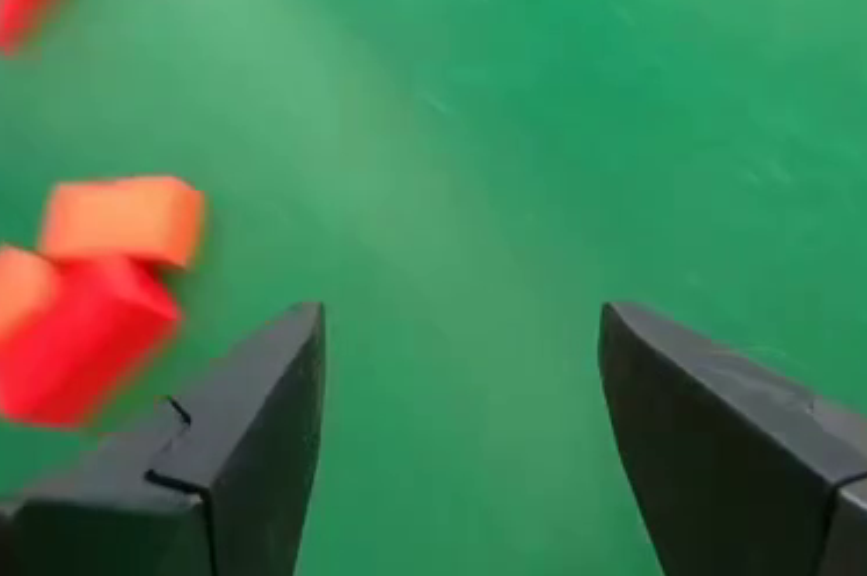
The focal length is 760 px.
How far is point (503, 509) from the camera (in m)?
0.200
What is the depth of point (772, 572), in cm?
6.6
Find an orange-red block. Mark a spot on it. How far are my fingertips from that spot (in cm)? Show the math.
Where the fingertips would meet: at (483, 343), depth ≈ 10.9 cm
Orange-red block: at (70, 356), depth ≈ 25.4 cm
Ahead = object depth - fingertip depth = 25.4 - 10.9 = 14.5 cm
Right of the fingertips ≈ -12.5 cm
Down from the fingertips ≈ 2.9 cm
Total distance = sqrt(ahead^2 + right^2 + down^2) = sqrt(14.5^2 + (-12.5)^2 + 2.9^2) = 19.4 cm
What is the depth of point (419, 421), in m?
0.219
